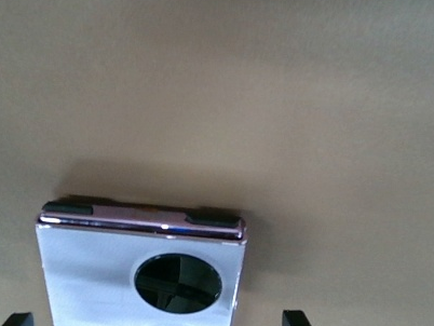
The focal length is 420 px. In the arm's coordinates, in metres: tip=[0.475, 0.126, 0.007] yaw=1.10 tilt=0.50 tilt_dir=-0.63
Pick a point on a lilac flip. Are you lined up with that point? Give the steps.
Lilac flip: pixel (139, 291)
Where the gripper would land: (160, 317)
Offset right in the picture ~ -0.007 m
Offset up in the picture ~ 0.014 m
Picture right, in the arm's axes = (cos(yaw), sin(yaw)) = (cos(1.10), sin(1.10)) = (0.454, 0.891)
Picture up, in the arm's axes = (-sin(yaw), cos(yaw)) = (-0.891, 0.454)
Move = offset right * picture right + offset up * picture up = -0.007 * (0.454, 0.891) + 0.014 * (-0.891, 0.454) = (-0.016, 0.000) m
Goal = tip + move = (0.475, 0.126) + (-0.016, 0.000) = (0.459, 0.126) m
Length of the move = sqrt((-0.016)**2 + 0.000**2) = 0.016 m
Lined up (within 0.02 m)? 0.016 < 0.02, so yes
